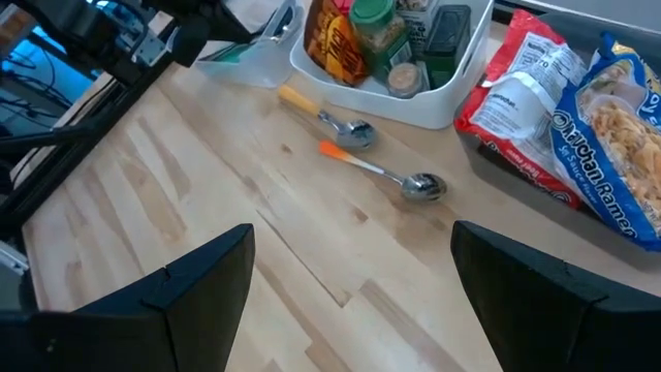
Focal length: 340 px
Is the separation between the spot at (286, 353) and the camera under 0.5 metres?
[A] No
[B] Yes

B

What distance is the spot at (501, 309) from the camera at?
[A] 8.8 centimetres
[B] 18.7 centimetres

A

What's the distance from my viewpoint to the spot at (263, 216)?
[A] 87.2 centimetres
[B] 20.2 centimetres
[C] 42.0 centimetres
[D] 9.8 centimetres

C

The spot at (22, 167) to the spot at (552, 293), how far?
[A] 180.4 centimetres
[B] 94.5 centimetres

B

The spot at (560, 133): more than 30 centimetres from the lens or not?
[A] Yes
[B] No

B

